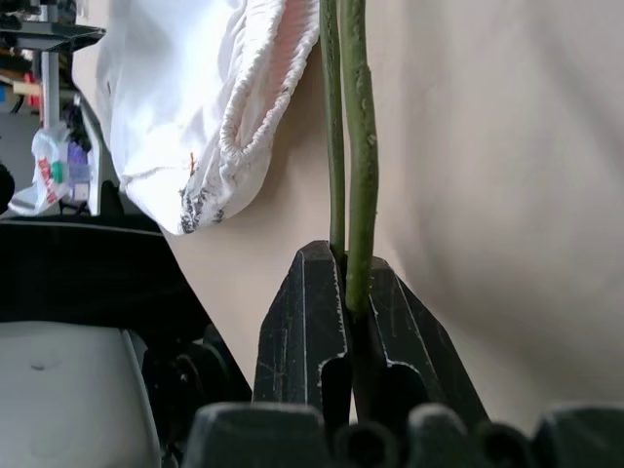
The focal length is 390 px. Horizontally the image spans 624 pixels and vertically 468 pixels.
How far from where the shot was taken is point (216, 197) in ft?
0.49

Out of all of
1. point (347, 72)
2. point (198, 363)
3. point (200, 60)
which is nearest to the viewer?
point (347, 72)

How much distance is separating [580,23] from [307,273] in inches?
2.98

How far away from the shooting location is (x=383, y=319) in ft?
0.21

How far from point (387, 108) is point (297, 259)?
64 millimetres

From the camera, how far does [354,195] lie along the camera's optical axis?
0.06 meters

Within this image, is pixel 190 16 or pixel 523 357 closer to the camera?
pixel 523 357

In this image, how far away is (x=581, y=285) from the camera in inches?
3.22

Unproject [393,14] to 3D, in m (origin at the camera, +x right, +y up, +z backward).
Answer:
(0.025, 0.065, -0.114)

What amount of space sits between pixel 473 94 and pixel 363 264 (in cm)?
6.0

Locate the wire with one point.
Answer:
(351, 146)

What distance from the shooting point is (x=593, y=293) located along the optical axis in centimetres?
8.0

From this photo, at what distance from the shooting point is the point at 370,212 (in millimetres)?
62

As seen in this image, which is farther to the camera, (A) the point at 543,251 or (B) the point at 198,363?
(B) the point at 198,363

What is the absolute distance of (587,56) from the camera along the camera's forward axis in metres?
0.08

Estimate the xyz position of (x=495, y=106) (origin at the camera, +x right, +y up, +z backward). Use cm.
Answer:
(4.6, 3.1, -9.3)

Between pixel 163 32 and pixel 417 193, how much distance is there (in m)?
0.21

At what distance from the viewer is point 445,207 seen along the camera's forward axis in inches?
4.15
